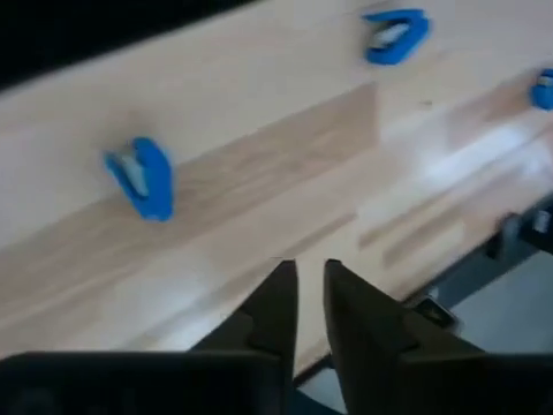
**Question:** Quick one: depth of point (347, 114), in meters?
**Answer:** Roughly 0.239 meters

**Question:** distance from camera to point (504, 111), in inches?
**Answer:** Roughly 13.1 inches

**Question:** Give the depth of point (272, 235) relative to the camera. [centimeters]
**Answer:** Roughly 25.0 centimeters

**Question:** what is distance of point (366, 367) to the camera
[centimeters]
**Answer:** Roughly 7.0 centimeters

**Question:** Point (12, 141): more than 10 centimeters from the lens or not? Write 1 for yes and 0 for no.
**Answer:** 1

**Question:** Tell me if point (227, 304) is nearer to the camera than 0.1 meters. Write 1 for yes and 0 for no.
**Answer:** 0

